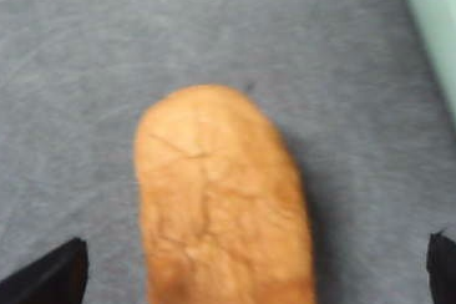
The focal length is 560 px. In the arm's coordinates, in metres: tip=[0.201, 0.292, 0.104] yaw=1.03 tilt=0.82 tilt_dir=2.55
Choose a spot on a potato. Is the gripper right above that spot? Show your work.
Potato: pixel (227, 234)
Spot straight below the gripper: (252, 282)
Gap right in the picture ≈ -0.007 m
Gap up in the picture ≈ 0.013 m
Picture right, in the arm's axes = (cos(yaw), sin(yaw)) = (cos(1.03), sin(1.03)) = (0.515, 0.857)
Picture up, in the arm's axes = (-sin(yaw), cos(yaw)) = (-0.857, 0.515)
Move = gap right × picture right + gap up × picture up = -0.007 × (0.515, 0.857) + 0.013 × (-0.857, 0.515) = (-0.015, 0.001) m
Goal = tip + move = (0.201, 0.292) + (-0.015, 0.001) = (0.186, 0.293) m
Length of the move = √((-0.015)² + 0.001²) = 0.015 m
Lined up (within 0.02 m)? 0.015 < 0.02, so yes
